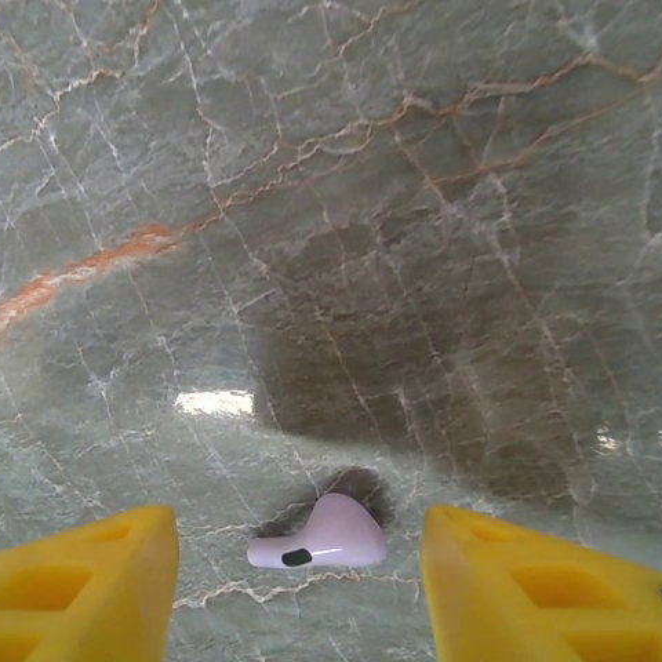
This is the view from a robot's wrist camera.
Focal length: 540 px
What's the camera depth reading for the lavender earbud?
10.4 centimetres
sideways move needed to align with the lavender earbud?
Right by 0.8 centimetres
